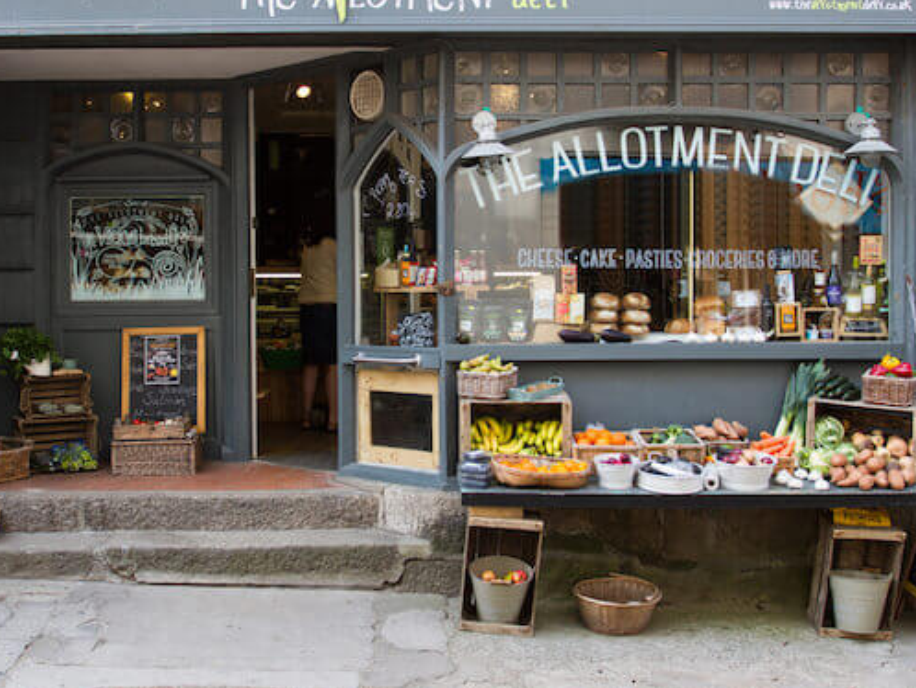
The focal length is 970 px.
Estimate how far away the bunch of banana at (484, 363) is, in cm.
644.1
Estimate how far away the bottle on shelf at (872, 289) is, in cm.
677.0
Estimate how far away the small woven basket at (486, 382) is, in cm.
627.3
